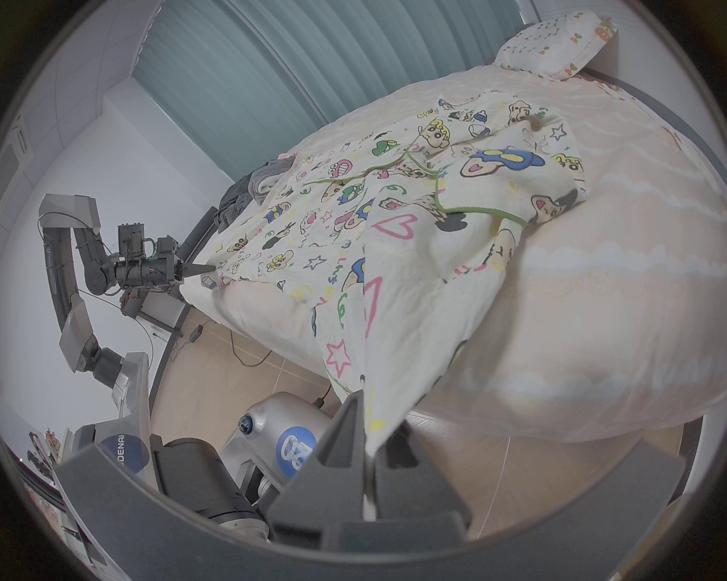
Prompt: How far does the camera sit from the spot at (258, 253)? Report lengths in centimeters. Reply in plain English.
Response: The estimated depth of the spot at (258, 253) from the camera is 30.2 cm.

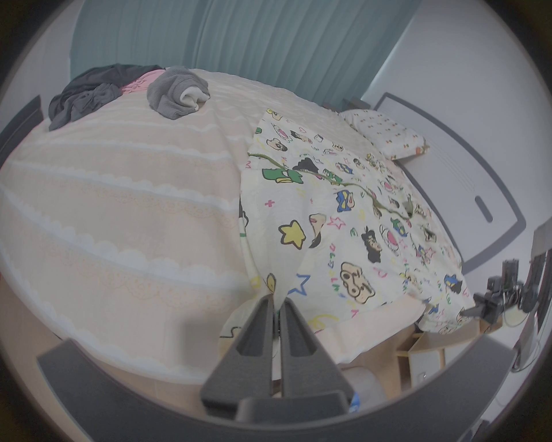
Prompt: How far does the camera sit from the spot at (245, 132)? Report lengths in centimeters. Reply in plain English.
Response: The estimated depth of the spot at (245, 132) from the camera is 24.8 cm.

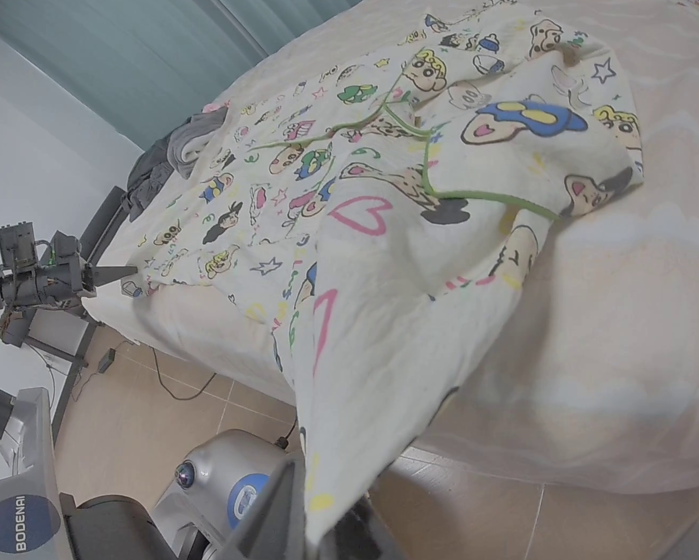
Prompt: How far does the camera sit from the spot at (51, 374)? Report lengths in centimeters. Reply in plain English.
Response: The estimated depth of the spot at (51, 374) from the camera is 145.5 cm.

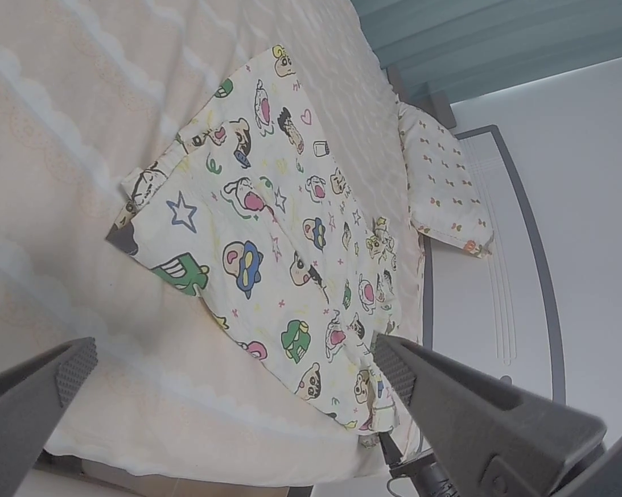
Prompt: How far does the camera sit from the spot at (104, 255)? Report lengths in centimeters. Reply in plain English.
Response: The estimated depth of the spot at (104, 255) from the camera is 14.7 cm.

